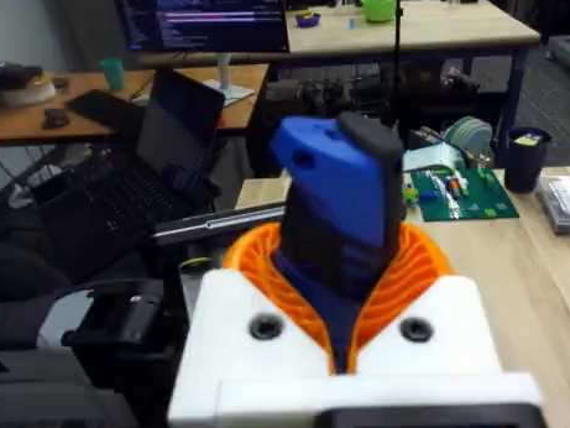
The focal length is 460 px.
For this image, determine the depth of the surface at column 189, row 30. Use feet.
Answer:
about 5 feet
Find the real distance, not the image one, between the surface at column 4, row 181 and the surface at column 544, row 345. Use feet.
Answer:
about 10 feet
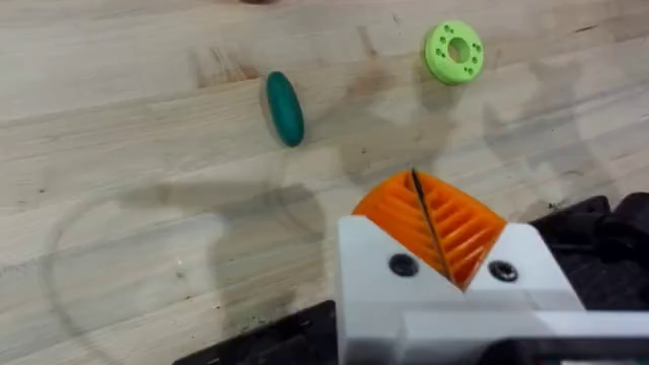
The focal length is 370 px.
For this image, determine the depth of the surface at column 636, row 69. Use feet.
Answer:
about 2 feet
